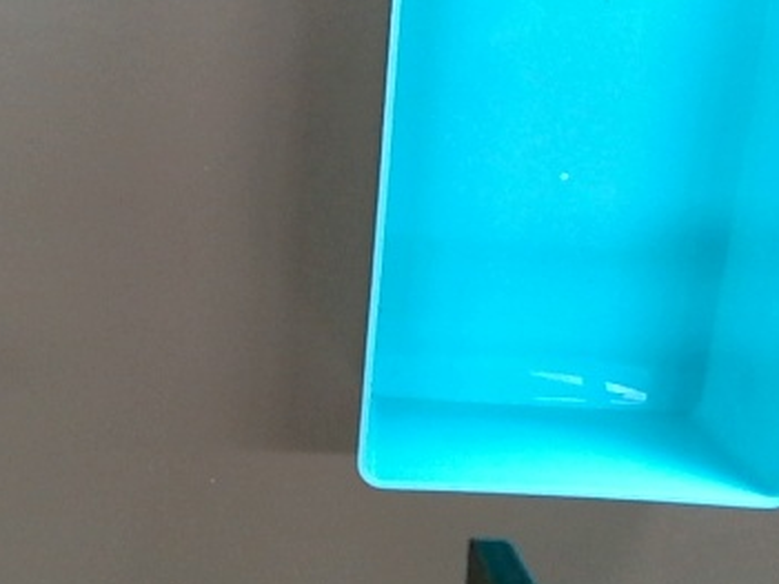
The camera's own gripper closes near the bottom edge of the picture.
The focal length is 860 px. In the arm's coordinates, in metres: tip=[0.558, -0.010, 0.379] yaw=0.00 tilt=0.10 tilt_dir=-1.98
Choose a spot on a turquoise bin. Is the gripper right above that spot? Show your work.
Turquoise bin: pixel (638, 54)
Where the gripper would land: (281, 214)
Gap right in the picture ≈ 0.213 m
Gap up in the picture ≈ 0.096 m
Picture right, in the arm's axes = (cos(yaw), sin(yaw)) = (cos(0.00), sin(0.00)) = (1.000, 0.000)
Picture up, in the arm's axes = (-sin(yaw), cos(yaw)) = (0.000, 1.000)
Move = gap right × picture right + gap up × picture up = 0.213 × (1.000, 0.000) + 0.096 × (0.000, 1.000) = (0.213, 0.096) m
Goal = tip + move = (0.558, -0.010) + (0.213, 0.096) = (0.771, 0.086) m
Distance to move = √(0.213² + 0.096²) = 0.234 m
Lined up (within 0.02 m)? 0.234 ≥ 0.02, so no
